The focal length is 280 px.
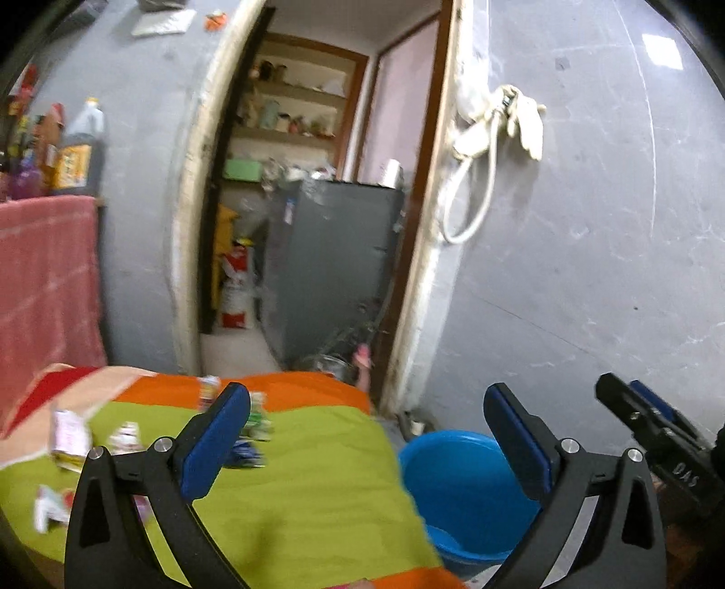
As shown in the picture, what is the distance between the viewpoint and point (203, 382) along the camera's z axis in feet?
0.853

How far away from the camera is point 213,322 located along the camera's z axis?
58.05 inches

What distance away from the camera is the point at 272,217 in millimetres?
1329

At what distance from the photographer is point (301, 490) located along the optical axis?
19.6cm

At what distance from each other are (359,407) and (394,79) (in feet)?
6.013

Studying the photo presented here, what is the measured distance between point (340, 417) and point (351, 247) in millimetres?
932

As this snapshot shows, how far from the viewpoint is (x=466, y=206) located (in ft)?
2.759

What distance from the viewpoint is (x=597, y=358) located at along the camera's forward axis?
0.467 metres

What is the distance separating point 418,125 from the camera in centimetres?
112.0

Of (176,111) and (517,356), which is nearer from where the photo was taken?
(176,111)

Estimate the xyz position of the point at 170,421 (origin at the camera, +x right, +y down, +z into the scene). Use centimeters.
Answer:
(-21.0, 12.6, 22.8)

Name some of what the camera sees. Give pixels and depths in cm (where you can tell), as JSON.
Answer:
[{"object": "bucket", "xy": [457, 494], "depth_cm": 44.6}, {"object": "white packet", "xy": [68, 437]}, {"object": "cover", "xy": [317, 489], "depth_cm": 20.0}]

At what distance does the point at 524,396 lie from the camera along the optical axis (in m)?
0.650

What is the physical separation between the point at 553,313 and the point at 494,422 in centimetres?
65.7

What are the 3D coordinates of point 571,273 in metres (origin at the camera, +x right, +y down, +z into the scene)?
(0.510, -0.078, 0.543)

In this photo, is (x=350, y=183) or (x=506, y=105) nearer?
(x=506, y=105)

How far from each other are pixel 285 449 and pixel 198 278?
62.0 cm

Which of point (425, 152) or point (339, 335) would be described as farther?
point (339, 335)
